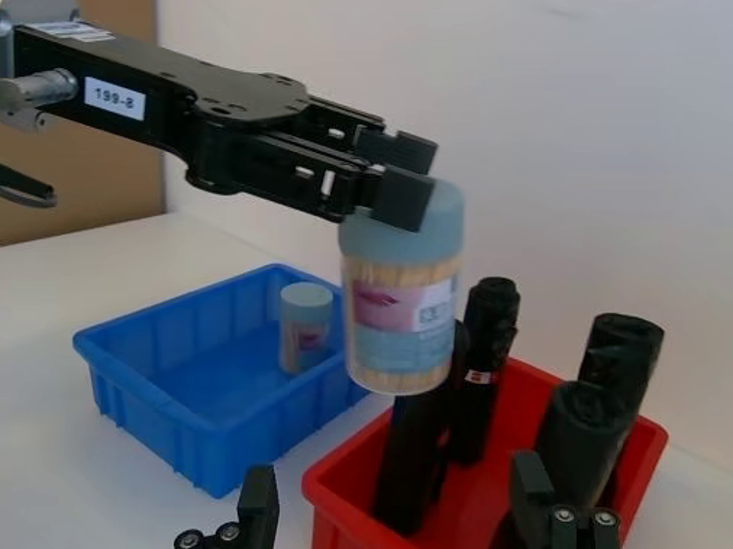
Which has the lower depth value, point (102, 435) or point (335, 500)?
point (335, 500)
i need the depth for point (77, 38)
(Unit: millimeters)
204 millimeters
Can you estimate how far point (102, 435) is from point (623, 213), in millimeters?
482 millimeters
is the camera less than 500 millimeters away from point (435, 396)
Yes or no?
yes
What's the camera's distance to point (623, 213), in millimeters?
503 millimeters
